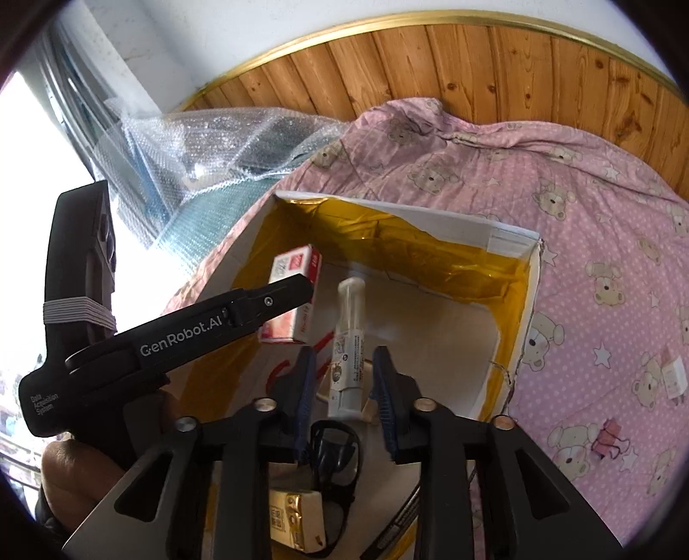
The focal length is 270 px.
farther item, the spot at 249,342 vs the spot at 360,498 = spot at 249,342
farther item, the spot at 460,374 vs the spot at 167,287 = spot at 167,287
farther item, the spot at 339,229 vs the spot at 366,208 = spot at 339,229
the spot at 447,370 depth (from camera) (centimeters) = 22
